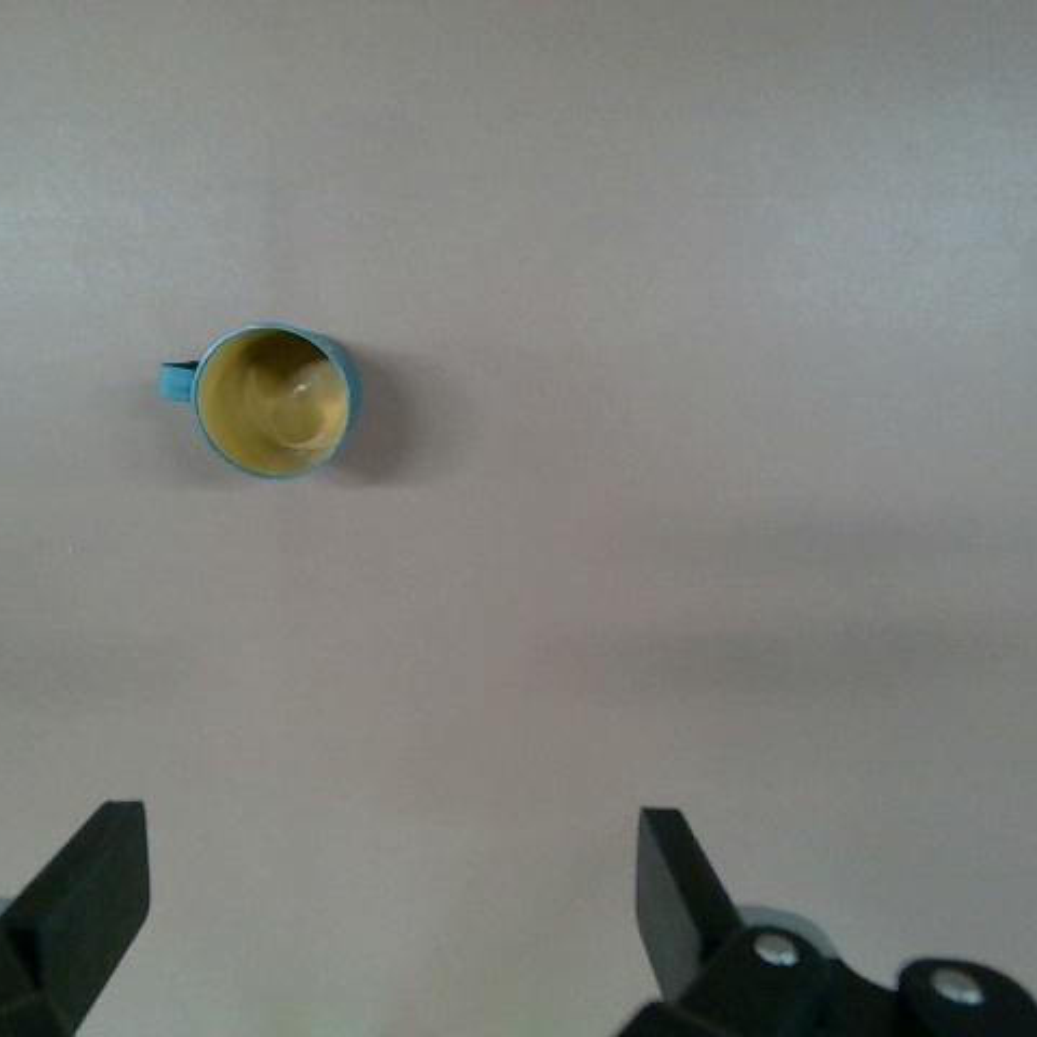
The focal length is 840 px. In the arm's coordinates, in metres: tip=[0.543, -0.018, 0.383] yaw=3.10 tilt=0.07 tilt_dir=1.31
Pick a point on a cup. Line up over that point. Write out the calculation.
Cup: pixel (273, 394)
Going straight down, the gripper lands at: (440, 505)
Error right in the picture: about -0.102 m
Error up in the picture: about 0.072 m
Picture right, in the arm's axes = (cos(yaw), sin(yaw)) = (cos(3.10), sin(3.10)) = (-0.999, 0.042)
Picture up, in the arm's axes = (-sin(yaw), cos(yaw)) = (-0.042, -0.999)
Move = error right * picture right + error up * picture up = -0.102 * (-0.999, 0.042) + 0.072 * (-0.042, -0.999) = (0.099, -0.076) m
Goal = tip + move = (0.543, -0.018) + (0.099, -0.076) = (0.642, -0.094) m
Length of the move = sqrt(0.099^2 + (-0.076)^2) = 0.125 m
Lined up before moving (within 0.02 m)? 0.125 >= 0.02, so no
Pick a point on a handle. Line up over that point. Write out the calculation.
Handle: pixel (178, 376)
Going straight down, the gripper lands at: (440, 505)
Error right in the picture: about -0.137 m
Error up in the picture: about 0.083 m
Picture right, in the arm's axes = (cos(yaw), sin(yaw)) = (cos(3.10), sin(3.10)) = (-0.999, 0.042)
Picture up, in the arm's axes = (-sin(yaw), cos(yaw)) = (-0.042, -0.999)
Move = error right * picture right + error up * picture up = -0.137 * (-0.999, 0.042) + 0.083 * (-0.042, -0.999) = (0.133, -0.089) m
Goal = tip + move = (0.543, -0.018) + (0.133, -0.089) = (0.676, -0.107) m
Length of the move = sqrt(0.133^2 + (-0.089)^2) = 0.160 m
Lined up before moving (within 0.02 m)? 0.160 >= 0.02, so no
